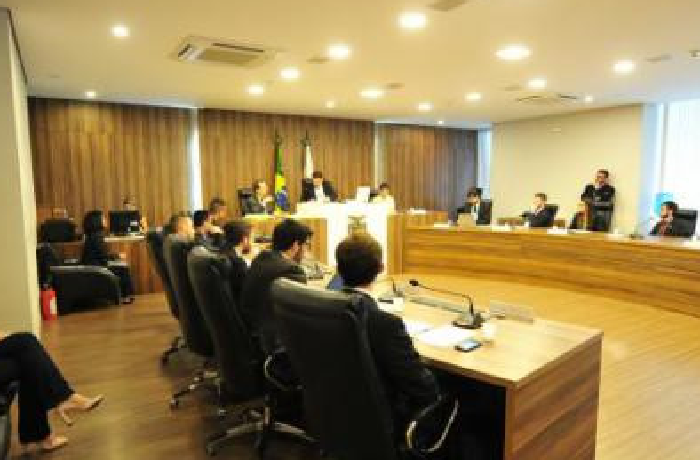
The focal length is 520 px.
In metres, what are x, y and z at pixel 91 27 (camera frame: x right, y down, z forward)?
(-2.17, -1.71, 4.52)

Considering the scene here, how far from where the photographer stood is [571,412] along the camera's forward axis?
227cm

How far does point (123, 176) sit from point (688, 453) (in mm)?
8737

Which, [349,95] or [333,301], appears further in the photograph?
[349,95]

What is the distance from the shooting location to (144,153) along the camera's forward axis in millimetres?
9148

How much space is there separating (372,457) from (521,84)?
6.22 meters

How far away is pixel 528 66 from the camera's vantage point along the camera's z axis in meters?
5.86

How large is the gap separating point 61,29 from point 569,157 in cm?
881

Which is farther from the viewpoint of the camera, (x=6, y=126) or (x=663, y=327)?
(x=663, y=327)

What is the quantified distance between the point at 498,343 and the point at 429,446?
0.57 metres

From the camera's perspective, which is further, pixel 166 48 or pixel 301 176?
pixel 301 176

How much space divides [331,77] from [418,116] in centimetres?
444

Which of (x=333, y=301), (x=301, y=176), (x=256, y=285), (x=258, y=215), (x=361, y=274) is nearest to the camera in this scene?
(x=333, y=301)

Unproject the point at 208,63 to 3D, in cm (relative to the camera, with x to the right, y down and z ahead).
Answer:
(-151, -180, 570)

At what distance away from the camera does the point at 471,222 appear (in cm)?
800

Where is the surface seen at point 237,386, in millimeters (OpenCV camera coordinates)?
(-597, 840, 2795)

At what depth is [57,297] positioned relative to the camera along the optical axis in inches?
240

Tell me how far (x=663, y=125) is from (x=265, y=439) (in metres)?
9.33

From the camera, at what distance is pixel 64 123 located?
28.1 feet

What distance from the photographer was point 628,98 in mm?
8198

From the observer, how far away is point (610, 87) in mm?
7227

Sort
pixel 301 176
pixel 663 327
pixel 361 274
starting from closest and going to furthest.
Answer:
pixel 361 274 → pixel 663 327 → pixel 301 176

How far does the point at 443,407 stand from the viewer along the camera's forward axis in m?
2.05
